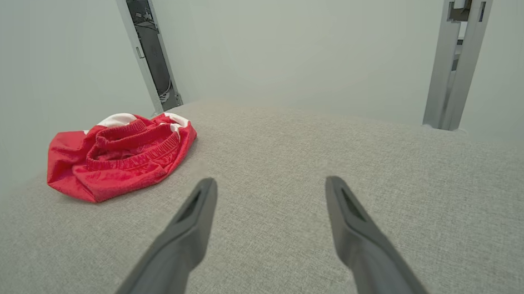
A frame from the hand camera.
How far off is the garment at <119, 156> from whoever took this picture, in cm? 37.4 cm
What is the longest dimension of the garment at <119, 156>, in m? 0.199 m
